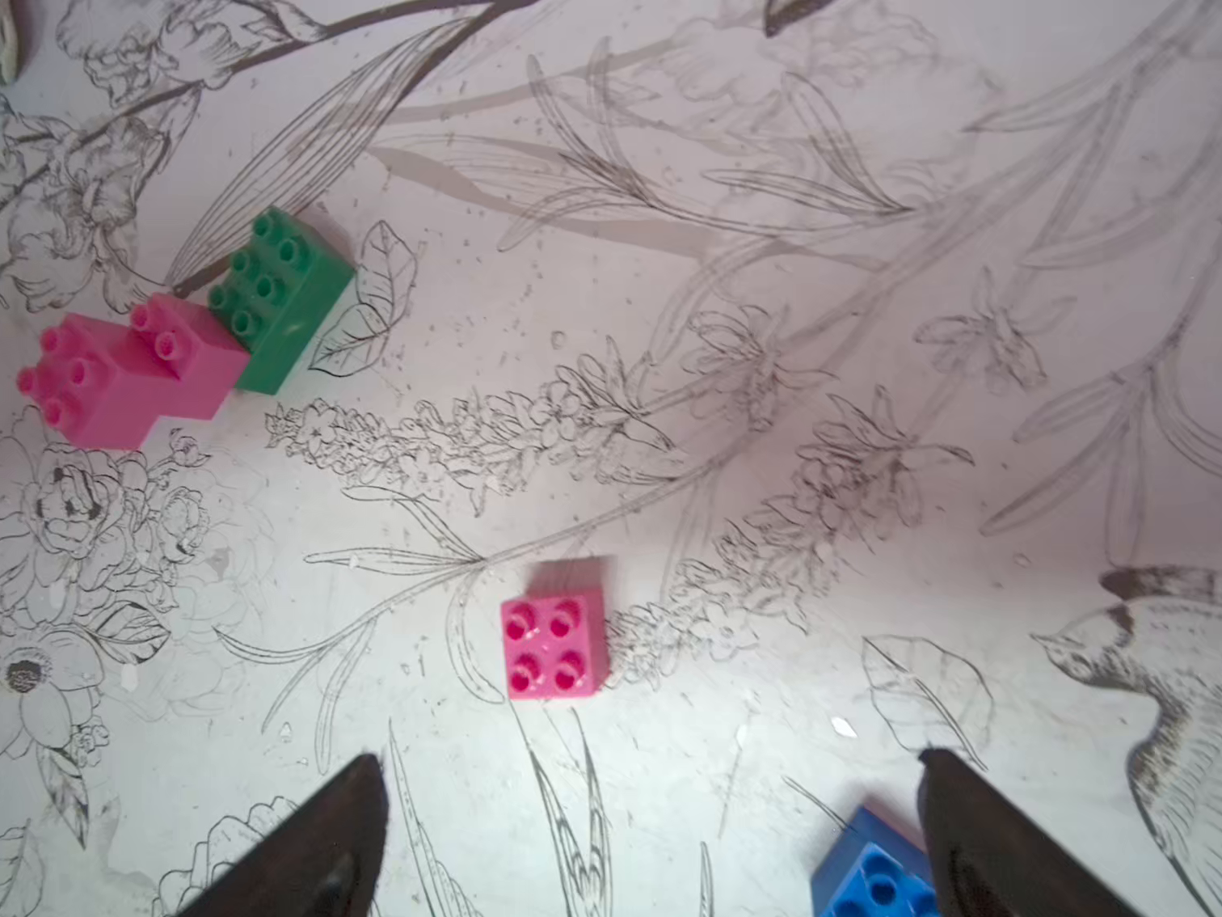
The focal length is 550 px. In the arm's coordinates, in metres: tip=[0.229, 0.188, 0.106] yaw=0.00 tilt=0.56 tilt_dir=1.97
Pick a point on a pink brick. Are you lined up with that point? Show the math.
Pink brick: pixel (553, 628)
Going straight down, the gripper lands at: (721, 644)
Gap right in the picture ~ -0.054 m
Gap up in the picture ~ 0.006 m
Picture right, in the arm's axes = (cos(yaw), sin(yaw)) = (cos(0.00), sin(0.00)) = (1.000, 0.000)
Picture up, in the arm's axes = (-sin(yaw), cos(yaw)) = (0.000, 1.000)
Move = gap right * picture right + gap up * picture up = -0.054 * (1.000, 0.000) + 0.006 * (0.000, 1.000) = (-0.054, 0.006) m
Target = tip + move = (0.229, 0.188) + (-0.054, 0.006) = (0.175, 0.194) m
Length of the move = sqrt((-0.054)**2 + 0.006**2) = 0.054 m
Lined up (within 0.02 m)? 0.054 >= 0.02, so no
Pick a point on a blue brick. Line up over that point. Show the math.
Blue brick: pixel (870, 887)
Going straight down, the gripper lands at: (721, 644)
Gap right in the picture ~ 0.046 m
Gap up in the picture ~ -0.059 m
Picture right, in the arm's axes = (cos(yaw), sin(yaw)) = (cos(0.00), sin(0.00)) = (1.000, 0.000)
Picture up, in the arm's axes = (-sin(yaw), cos(yaw)) = (0.000, 1.000)
Move = gap right * picture right + gap up * picture up = 0.046 * (1.000, 0.000) + (-0.059) * (0.000, 1.000) = (0.046, -0.059) m
Target = tip + move = (0.229, 0.188) + (0.046, -0.059) = (0.275, 0.129) m
Length of the move = sqrt(0.046**2 + (-0.059)**2) = 0.075 m
Lined up already (within 0.02 m)? 0.075 >= 0.02, so no
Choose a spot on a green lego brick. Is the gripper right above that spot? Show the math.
Green lego brick: pixel (283, 285)
Going straight down, the gripper lands at: (721, 644)
Gap right in the picture ~ -0.170 m
Gap up in the picture ~ 0.125 m
Picture right, in the arm's axes = (cos(yaw), sin(yaw)) = (cos(0.00), sin(0.00)) = (1.000, 0.000)
Picture up, in the arm's axes = (-sin(yaw), cos(yaw)) = (0.000, 1.000)
Move = gap right * picture right + gap up * picture up = -0.170 * (1.000, 0.000) + 0.125 * (0.000, 1.000) = (-0.170, 0.125) m
Target = tip + move = (0.229, 0.188) + (-0.170, 0.125) = (0.059, 0.313) m
Length of the move = sqrt((-0.170)**2 + 0.125**2) = 0.211 m
Lined up (within 0.02 m)? 0.211 >= 0.02, so no
